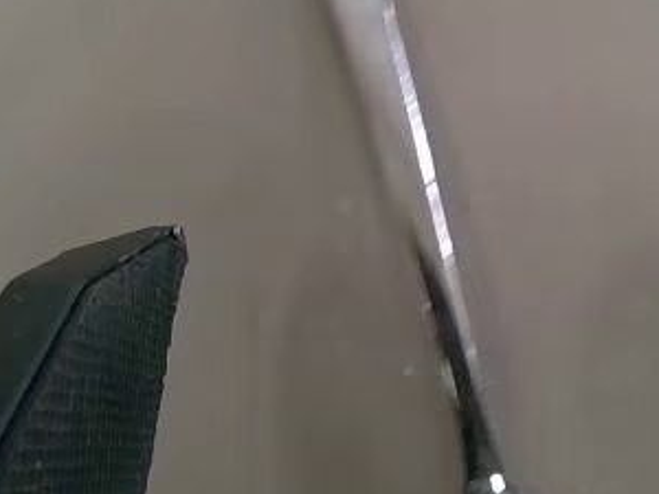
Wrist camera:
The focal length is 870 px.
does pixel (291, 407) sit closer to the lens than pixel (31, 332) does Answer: no
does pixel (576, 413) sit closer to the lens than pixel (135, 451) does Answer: no
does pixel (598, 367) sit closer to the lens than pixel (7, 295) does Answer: no
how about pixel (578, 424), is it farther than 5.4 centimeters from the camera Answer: yes
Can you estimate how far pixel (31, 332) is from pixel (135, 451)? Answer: 1.9 centimeters
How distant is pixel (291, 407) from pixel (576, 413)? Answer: 3.6 centimeters
